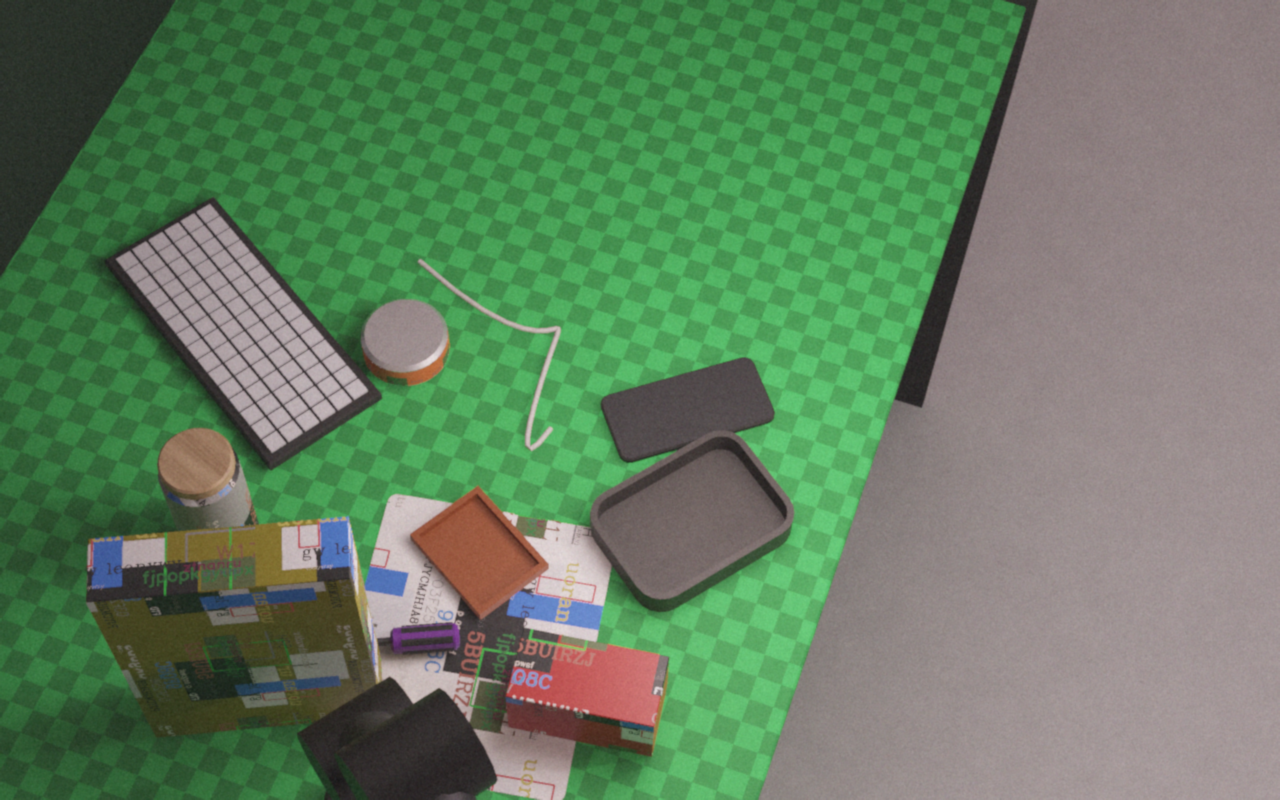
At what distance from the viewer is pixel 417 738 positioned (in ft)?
4.496

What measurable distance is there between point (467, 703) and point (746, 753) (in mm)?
254

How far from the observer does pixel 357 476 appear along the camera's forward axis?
189.5 centimetres

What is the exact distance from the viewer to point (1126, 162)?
3215mm

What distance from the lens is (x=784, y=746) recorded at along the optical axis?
2694 millimetres

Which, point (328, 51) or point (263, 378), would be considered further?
point (328, 51)

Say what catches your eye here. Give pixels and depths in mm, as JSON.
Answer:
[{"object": "tray", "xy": [691, 520], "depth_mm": 1874}, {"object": "box", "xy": [587, 691], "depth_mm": 1710}]

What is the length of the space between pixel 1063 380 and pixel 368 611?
159.2 cm

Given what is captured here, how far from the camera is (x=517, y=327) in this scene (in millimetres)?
1980

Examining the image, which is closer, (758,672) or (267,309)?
(758,672)

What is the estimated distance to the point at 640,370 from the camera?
196.2 cm

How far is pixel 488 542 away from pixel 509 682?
185 millimetres

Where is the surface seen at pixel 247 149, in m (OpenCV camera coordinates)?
(-0.414, -0.264, 2.091)

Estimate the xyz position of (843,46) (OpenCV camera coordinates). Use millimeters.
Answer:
(224, -389, 2181)

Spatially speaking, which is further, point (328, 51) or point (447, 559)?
point (328, 51)

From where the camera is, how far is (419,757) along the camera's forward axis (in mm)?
1363

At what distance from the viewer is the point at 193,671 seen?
1.642 m

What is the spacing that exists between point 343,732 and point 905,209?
0.863 m
